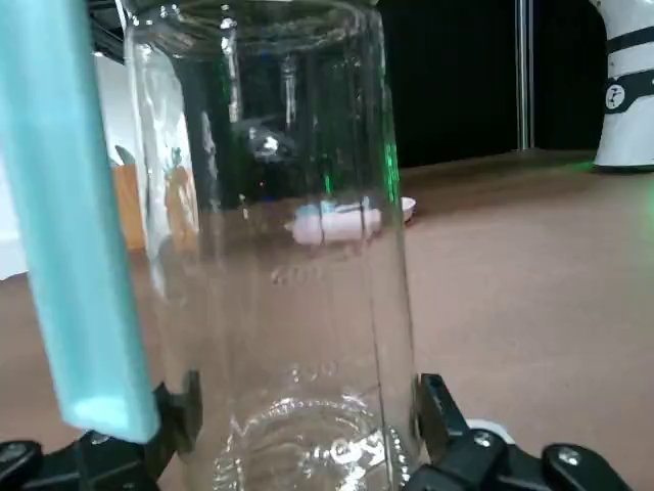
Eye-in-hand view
> How much farther from the viewer is the surface at (556, 287) than the surface at (89, 361)?
1: 13 centimeters 2: 18 centimeters 3: 26 centimeters 4: 9 centimeters
2
> depth from camera for the surface at (487, 361)
1: 11 centimeters 2: 20 centimeters
2
> Judging from the image, how far is the surface at (85, 462) from the surface at (516, 58)?
1: 266 centimeters 2: 145 centimeters
2
